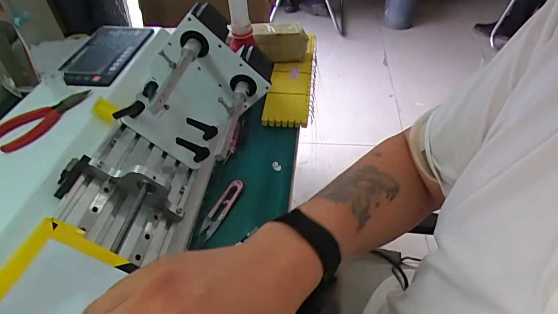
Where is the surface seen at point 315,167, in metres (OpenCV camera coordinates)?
(0.161, 0.045, 1.574)

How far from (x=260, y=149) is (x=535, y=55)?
39.6 cm

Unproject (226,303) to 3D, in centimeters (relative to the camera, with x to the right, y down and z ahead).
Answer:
(-3.3, 9.3, 22.5)

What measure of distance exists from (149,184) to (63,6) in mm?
778

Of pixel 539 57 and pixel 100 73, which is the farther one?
pixel 100 73

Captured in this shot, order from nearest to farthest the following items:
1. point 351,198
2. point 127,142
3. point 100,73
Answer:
1. point 351,198
2. point 127,142
3. point 100,73

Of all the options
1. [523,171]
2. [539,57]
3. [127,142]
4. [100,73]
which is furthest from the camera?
[100,73]

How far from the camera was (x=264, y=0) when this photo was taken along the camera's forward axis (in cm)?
104.8

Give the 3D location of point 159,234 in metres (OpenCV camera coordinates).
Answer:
(-0.134, 0.088, 0.401)

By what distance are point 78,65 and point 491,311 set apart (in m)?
0.569

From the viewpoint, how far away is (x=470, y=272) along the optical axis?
0.245 metres

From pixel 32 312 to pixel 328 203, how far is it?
25.1cm

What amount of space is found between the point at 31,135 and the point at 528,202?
1.609 feet

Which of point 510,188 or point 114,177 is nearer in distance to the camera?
point 510,188

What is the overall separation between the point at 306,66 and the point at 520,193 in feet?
1.947

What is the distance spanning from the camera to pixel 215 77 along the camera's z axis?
493 millimetres

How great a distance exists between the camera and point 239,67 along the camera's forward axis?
477 millimetres

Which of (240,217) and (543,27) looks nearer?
(543,27)

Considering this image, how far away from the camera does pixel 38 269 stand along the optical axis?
0.281 metres

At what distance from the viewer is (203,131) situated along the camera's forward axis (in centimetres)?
50.8

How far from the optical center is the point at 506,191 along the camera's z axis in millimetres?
225

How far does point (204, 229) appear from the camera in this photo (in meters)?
0.471

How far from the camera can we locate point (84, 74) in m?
0.502
